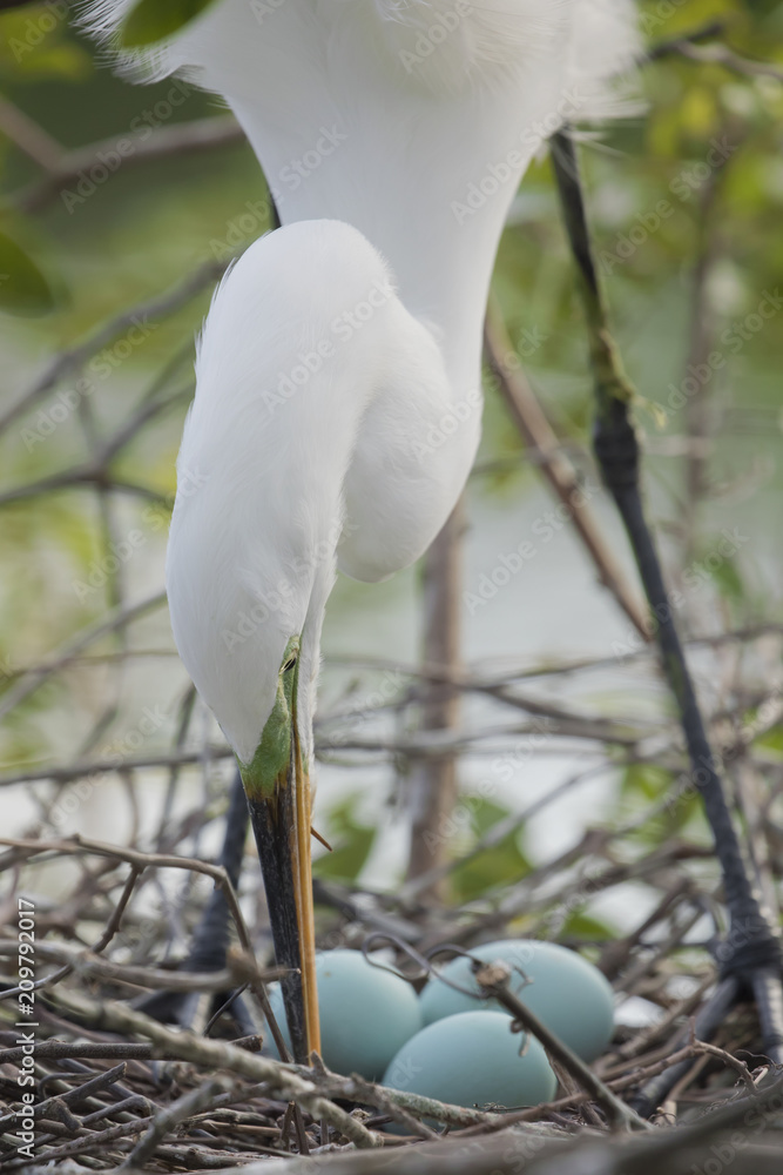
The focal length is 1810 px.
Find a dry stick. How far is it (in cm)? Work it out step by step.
Location: (438, 705)
Edge pixels: (424, 899), (459, 501)
Apparent size = √((459 − 424)² + (899 − 501)²) = 400 px
True size ≈ 15.9 cm
Depth = focal length × true size ÷ apparent size = 1810 × 15.9 ÷ 400 = 71.9 cm
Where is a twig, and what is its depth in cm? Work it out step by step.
Location: (557, 467)
Edge pixels: (488, 304), (646, 638)
Apparent size = √((646 − 488)² + (638 − 304)²) = 369 px
True size ≈ 14.6 cm
Depth = focal length × true size ÷ apparent size = 1810 × 14.6 ÷ 369 = 71.6 cm
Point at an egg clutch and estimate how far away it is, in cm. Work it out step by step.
Location: (457, 1024)
Edge pixels: (267, 1038), (612, 1021)
Apparent size = √((612 − 267)² + (1038 − 1021)²) = 345 px
True size ≈ 9.7 cm
Depth = focal length × true size ÷ apparent size = 1810 × 9.7 ÷ 345 = 50.9 cm
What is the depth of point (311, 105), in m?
0.555
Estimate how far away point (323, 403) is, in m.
0.465
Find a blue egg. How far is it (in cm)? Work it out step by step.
Location: (542, 995)
Edge pixels: (432, 979), (613, 1007)
Apparent size = √((613 − 432)² + (1007 − 979)²) = 183 px
True size ≈ 5.3 cm
Depth = focal length × true size ÷ apparent size = 1810 × 5.3 ÷ 183 = 52.4 cm
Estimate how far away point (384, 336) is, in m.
0.493
